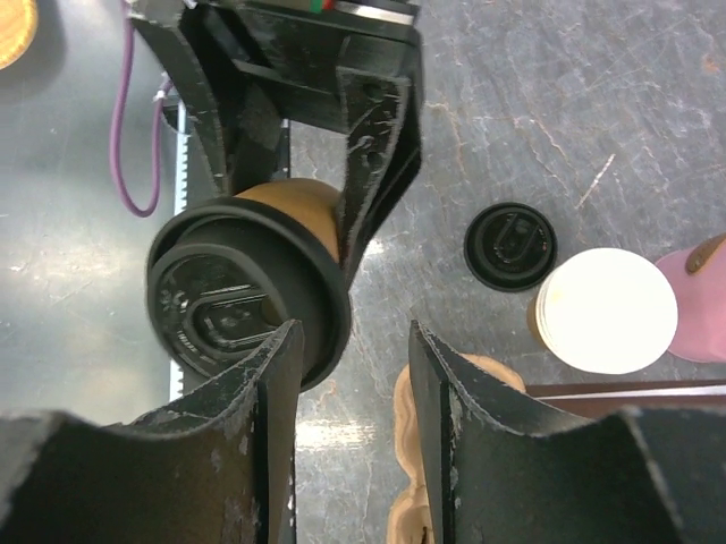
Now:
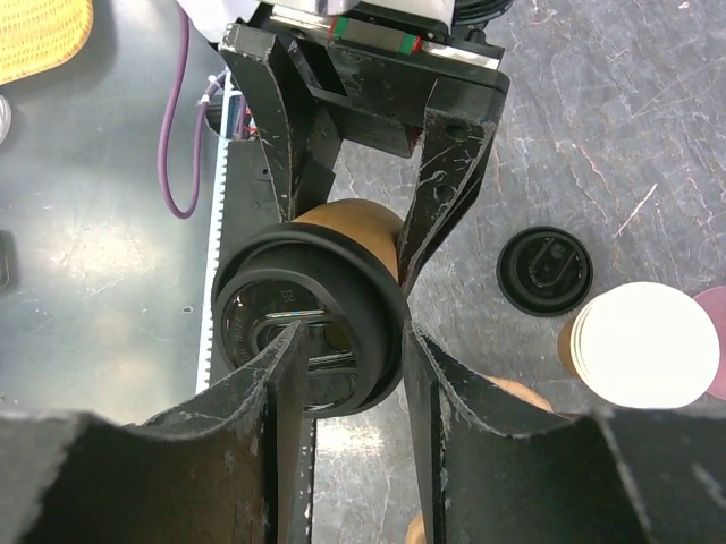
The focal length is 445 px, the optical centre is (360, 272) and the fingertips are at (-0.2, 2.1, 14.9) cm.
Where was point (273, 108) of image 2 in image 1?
[195, 80]
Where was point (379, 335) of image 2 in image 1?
[316, 310]
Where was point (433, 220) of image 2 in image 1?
[366, 189]
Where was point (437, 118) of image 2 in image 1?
[352, 77]
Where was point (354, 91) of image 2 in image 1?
[278, 60]
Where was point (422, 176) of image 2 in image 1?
[350, 143]
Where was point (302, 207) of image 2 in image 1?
[239, 187]
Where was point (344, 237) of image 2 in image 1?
[275, 210]
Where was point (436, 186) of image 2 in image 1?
[365, 153]
